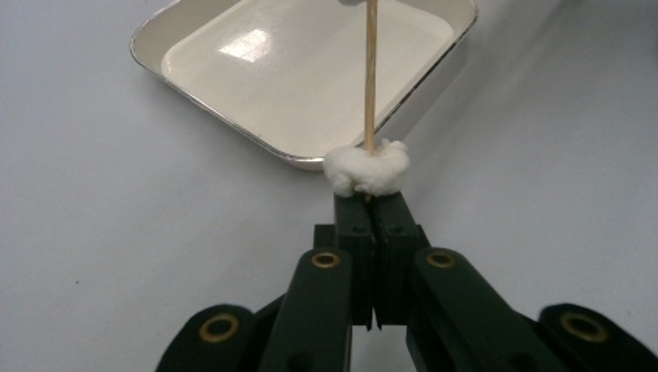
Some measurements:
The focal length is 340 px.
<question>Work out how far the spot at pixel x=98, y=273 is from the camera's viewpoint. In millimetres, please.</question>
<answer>Looks like 134mm.</answer>
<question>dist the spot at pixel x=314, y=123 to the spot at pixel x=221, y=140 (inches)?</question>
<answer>The distance is about 1.8in.</answer>
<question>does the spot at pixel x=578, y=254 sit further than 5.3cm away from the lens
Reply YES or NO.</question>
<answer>YES</answer>
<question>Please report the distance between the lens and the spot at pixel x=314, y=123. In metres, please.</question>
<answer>It's about 0.167m away.</answer>
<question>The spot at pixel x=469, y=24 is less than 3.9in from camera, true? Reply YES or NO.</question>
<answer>NO</answer>
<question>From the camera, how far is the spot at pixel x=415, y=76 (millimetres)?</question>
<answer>I'd estimate 179mm.</answer>
